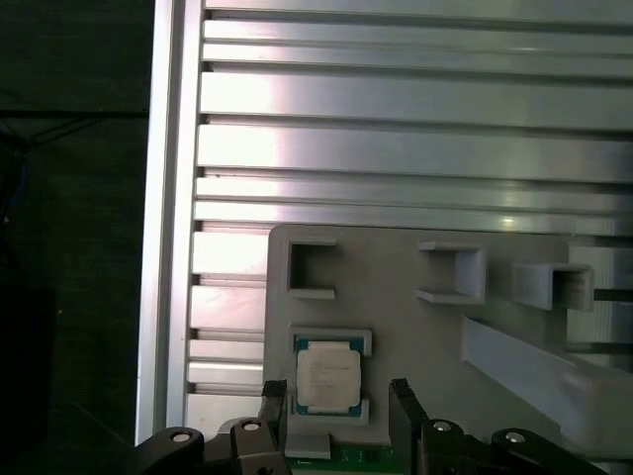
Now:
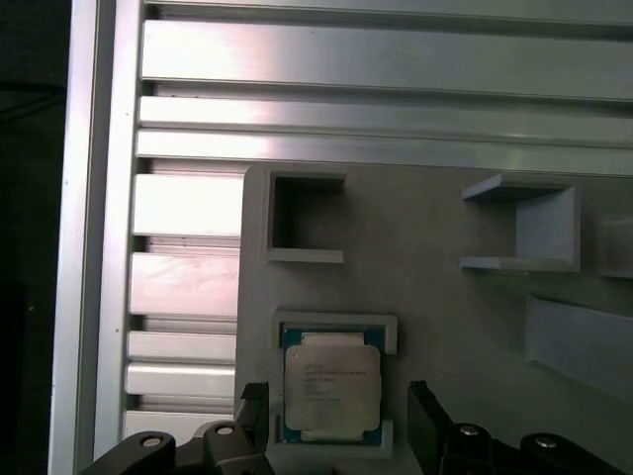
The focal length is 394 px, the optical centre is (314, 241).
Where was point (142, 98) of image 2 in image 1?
[198, 179]
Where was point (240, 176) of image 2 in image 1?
[266, 232]
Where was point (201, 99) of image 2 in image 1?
[238, 179]
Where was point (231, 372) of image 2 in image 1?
[261, 368]
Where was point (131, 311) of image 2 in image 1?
[191, 326]
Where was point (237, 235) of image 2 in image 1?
[264, 274]
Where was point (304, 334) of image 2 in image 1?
[309, 343]
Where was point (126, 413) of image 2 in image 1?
[188, 395]
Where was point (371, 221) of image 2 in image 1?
[355, 265]
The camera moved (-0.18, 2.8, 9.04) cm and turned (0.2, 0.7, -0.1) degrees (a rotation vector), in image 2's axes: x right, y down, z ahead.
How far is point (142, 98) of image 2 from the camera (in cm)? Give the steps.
Same point in image 1: (198, 179)
Lens distortion: small
Without the rotation = (198, 179) rotated by (-0.2, -0.7, 0.1) degrees = (193, 180)
Parallax in y = 180 - 98 = 82 px
Pixels from centre = 180 - 241 = -61 px
Depth = (focal length * move down - pixels from centre * move ahead) / parallax = (394 * 2.8 - (-61) * 9.04) / 82 = (1103.2 - (-551.44)) / 82 = 1654.64 / 82 = 20.2 cm
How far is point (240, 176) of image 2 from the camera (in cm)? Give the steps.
Same point in image 1: (266, 232)
Lens distortion: small
Without the rotation = (266, 232) rotated by (-0.2, -0.7, 0.1) degrees = (261, 233)
Parallax in y = 233 - 176 = 57 px
Pixels from centre = 233 - 241 = -8 px
Depth = (focal length * move down - pixels from centre * move ahead) / parallax = (394 * 2.8 - (-8) * 9.04) / 57 = (1103.2 - (-72.32)) / 57 = 1175.52 / 57 = 20.6 cm
